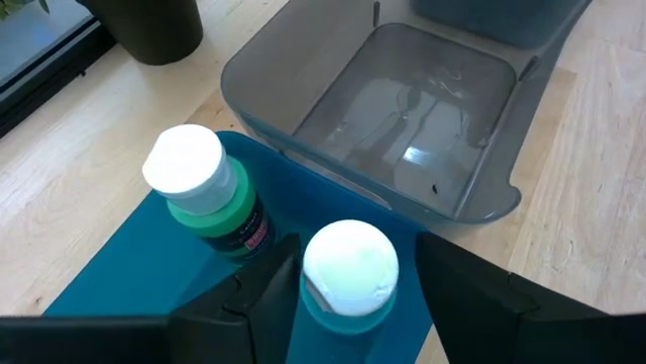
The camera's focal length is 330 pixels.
Cropping away the upper part of the picture bit by bit, which of the green white-capped bottle located at x=198, y=187 or the teal white-capped bottle located at x=347, y=272 is the last to remain? Answer: the teal white-capped bottle
With a horizontal ruler's zero at the left edge of the photo, which has the smaller reading, the teal white-capped bottle located at x=347, y=272 or the green white-capped bottle located at x=198, y=187? Answer: the green white-capped bottle
Taking error as where the robot ended minus where it should be, in image x increasing rightward: if it should be at the teal white-capped bottle located at x=347, y=272 but ended at the green white-capped bottle located at x=198, y=187, is the error positive or negative? Answer: negative
